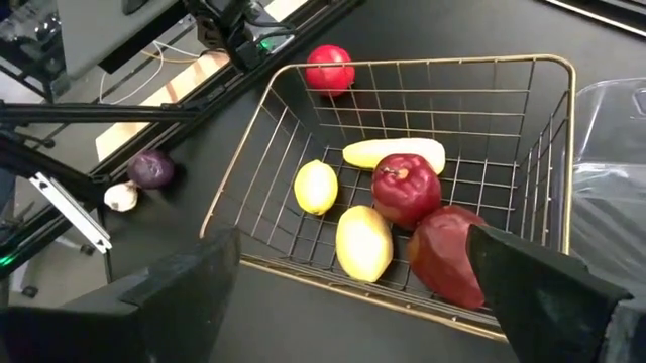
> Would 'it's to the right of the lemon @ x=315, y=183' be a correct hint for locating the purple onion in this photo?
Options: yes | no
no
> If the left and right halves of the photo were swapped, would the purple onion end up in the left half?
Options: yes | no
no
